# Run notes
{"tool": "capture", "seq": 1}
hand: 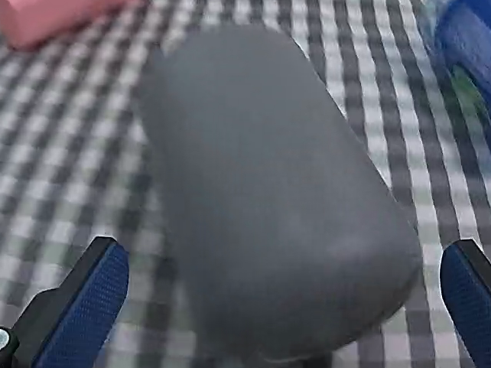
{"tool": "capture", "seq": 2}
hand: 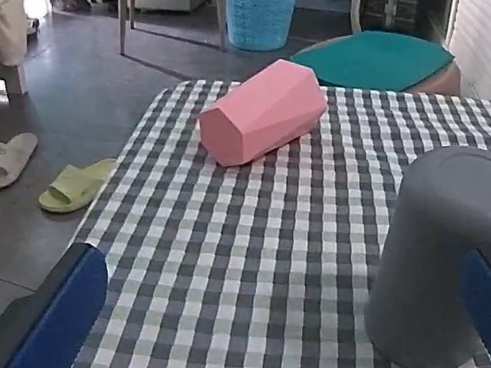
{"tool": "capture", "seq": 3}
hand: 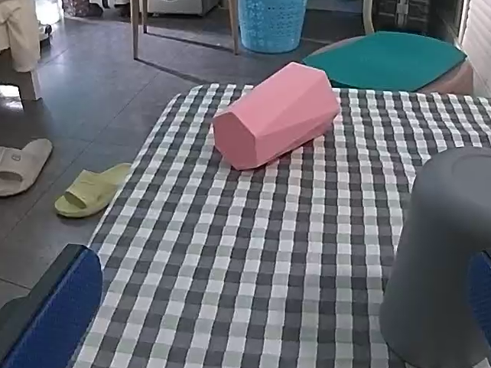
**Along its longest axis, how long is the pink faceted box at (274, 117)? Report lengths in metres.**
0.109 metres or so.

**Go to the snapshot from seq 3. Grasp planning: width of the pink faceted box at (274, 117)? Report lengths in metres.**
About 0.059 metres across.

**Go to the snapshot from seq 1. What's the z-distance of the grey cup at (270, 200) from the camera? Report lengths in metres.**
About 0.116 metres from the camera.

